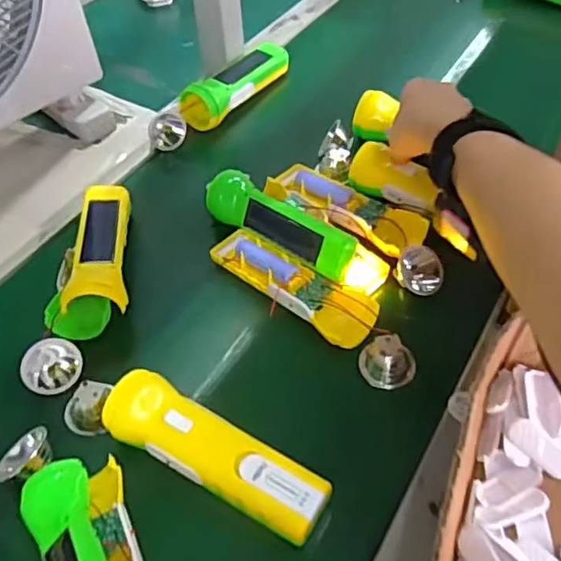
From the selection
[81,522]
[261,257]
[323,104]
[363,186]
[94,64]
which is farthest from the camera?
[323,104]

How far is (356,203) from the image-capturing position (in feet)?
1.869

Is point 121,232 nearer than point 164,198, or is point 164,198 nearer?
point 121,232

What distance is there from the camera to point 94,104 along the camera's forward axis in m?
0.699

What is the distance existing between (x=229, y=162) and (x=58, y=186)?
190mm

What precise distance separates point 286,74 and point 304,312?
0.411 meters

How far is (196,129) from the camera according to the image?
712 mm

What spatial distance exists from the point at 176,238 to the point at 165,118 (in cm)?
17.7

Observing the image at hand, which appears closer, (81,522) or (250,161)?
(81,522)

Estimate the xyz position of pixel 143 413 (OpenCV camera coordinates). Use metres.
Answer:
(-0.095, 0.092, 0.419)

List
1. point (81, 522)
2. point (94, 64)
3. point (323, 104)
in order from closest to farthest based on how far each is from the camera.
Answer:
point (81, 522), point (94, 64), point (323, 104)

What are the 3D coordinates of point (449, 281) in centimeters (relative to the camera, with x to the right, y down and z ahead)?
(14.7, 0.1, 52.1)

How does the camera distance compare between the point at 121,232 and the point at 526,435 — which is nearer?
the point at 526,435

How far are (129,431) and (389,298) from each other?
256mm

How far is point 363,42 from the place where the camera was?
0.858 m

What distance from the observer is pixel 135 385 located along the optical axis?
0.425 m

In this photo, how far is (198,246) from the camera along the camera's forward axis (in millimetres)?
585

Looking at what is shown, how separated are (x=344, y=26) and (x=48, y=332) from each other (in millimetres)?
627

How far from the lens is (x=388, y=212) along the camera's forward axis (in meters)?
0.559

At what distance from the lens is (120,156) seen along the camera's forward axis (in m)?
0.672

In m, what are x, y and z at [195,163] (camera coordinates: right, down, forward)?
(-0.097, -0.134, 0.692)

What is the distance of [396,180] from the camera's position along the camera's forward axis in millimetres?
584

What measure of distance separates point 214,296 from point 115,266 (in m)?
0.088
